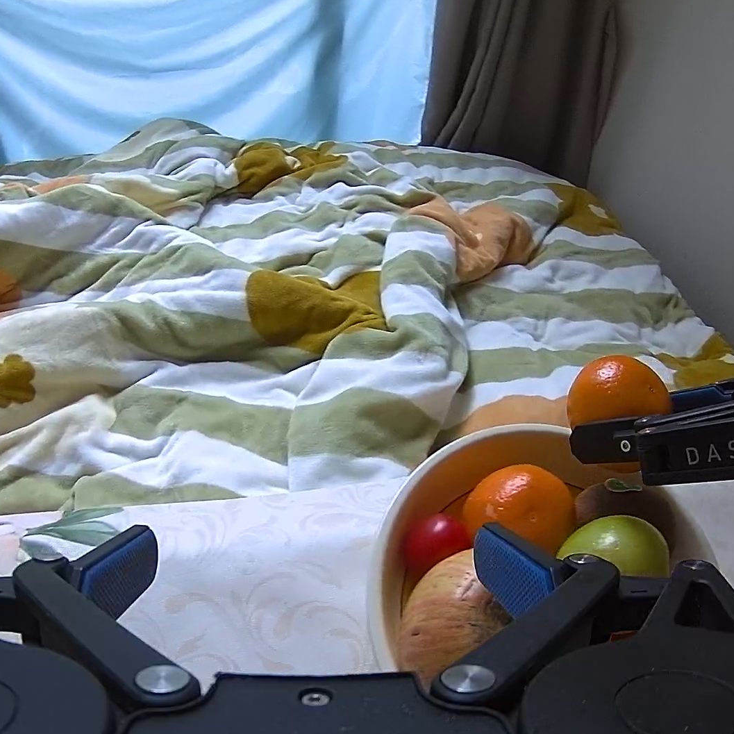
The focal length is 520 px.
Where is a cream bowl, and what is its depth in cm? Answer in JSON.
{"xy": [389, 539], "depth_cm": 21.8}
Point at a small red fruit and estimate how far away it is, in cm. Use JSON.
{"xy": [435, 537], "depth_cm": 22.2}
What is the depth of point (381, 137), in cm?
125.6
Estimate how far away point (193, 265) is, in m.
0.628
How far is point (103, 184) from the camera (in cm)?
75.4
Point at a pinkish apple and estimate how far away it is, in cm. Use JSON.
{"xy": [444, 615], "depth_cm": 16.6}
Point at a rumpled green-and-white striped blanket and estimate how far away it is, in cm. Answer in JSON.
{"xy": [177, 303], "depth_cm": 58.5}
